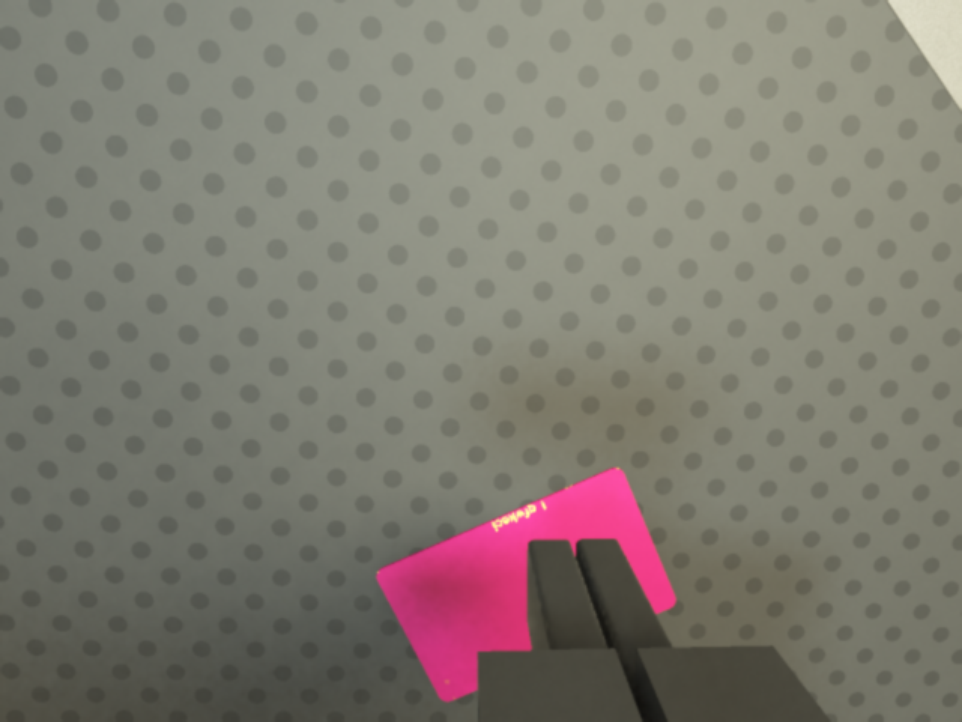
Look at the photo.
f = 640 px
Does the end effector need a leftward or rightward shift to align with the card?
left
Along the line the hand is pointing, how far ahead of the fingertips does the point at (690, 21) lie (m)? A rough figure will do. Digits only.
0.07
How much does the wrist need to advance for the fingertips to be even with the card (m)? A rough figure will do. Digits only.
0.07
Give the along-axis distance from the fingertip plane to the point at (719, 92). Measure in m. A rough figure will do. Digits only.
0.07
